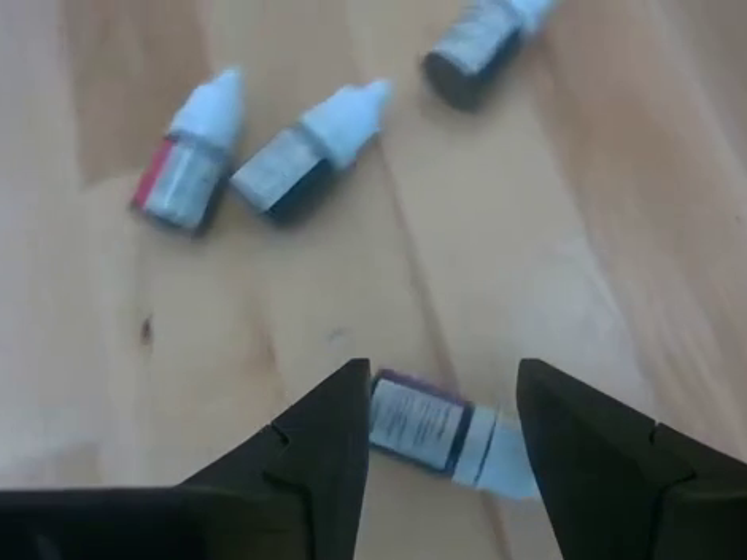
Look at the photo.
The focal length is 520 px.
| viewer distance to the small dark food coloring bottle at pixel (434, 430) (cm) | 11.7 |
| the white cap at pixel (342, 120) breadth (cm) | 1.4 |
